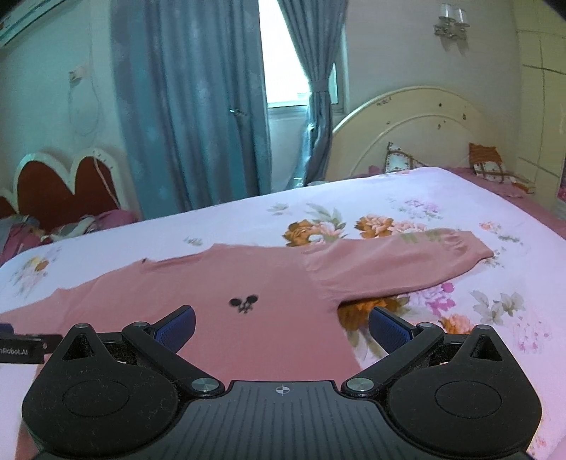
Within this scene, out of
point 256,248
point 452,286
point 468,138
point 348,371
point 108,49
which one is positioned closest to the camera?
point 348,371

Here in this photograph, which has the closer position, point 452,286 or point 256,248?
point 452,286

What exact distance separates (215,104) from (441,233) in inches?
49.53

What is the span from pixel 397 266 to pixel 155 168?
137.7cm

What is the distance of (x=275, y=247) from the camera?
49.4 centimetres

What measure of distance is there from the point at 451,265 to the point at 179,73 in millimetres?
1472

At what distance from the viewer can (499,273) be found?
1.143ft

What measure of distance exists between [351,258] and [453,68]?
1868mm

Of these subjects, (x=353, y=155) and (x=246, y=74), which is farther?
(x=353, y=155)

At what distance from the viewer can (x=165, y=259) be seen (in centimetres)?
48.7

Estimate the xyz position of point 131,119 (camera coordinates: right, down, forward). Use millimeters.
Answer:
(-829, -703, 1179)

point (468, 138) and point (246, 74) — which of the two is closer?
point (246, 74)

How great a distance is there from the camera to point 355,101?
1406 millimetres

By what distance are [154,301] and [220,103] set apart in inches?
47.66

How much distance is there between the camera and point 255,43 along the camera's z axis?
106.7cm

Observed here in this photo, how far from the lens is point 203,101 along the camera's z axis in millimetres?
1212

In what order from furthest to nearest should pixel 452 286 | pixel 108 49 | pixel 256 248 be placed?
pixel 108 49 → pixel 256 248 → pixel 452 286

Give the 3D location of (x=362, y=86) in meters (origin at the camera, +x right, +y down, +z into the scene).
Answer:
(0.509, -0.978, 1.353)

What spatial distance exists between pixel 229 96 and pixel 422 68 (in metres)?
1.28

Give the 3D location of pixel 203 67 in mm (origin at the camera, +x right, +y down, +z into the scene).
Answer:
(-406, -937, 1117)

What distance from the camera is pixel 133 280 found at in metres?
0.44

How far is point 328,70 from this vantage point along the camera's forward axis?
121.7 cm

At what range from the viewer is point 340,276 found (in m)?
0.41
